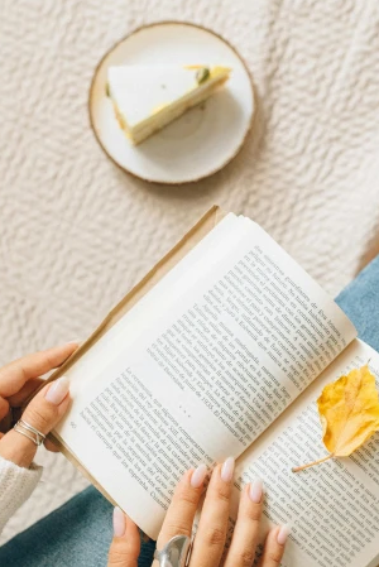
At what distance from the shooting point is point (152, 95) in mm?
799

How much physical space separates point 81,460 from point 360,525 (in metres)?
0.21

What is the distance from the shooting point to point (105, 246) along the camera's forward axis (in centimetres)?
88

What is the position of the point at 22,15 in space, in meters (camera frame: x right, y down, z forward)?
(-0.18, -0.29, 0.91)

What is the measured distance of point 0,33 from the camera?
2.99ft

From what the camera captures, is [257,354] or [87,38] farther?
[87,38]

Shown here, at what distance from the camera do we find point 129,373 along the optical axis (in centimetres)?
59

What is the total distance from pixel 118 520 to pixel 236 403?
121 mm

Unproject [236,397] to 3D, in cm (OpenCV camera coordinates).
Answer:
(3, 8, 58)

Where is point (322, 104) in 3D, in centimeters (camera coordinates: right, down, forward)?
(14, -19, 88)

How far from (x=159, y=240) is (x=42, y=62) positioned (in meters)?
0.23

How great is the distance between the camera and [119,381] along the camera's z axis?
0.59 meters

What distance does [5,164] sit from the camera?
35.1 inches

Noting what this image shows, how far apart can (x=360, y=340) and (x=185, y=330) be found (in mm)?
143

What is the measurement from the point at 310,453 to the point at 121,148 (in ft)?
1.33

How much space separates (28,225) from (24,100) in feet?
0.45

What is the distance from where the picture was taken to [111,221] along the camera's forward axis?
2.88 feet

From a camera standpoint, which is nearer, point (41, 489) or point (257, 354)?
point (257, 354)

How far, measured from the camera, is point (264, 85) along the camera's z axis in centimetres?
88

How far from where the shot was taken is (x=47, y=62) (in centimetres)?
90

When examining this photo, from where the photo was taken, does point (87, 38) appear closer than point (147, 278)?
No
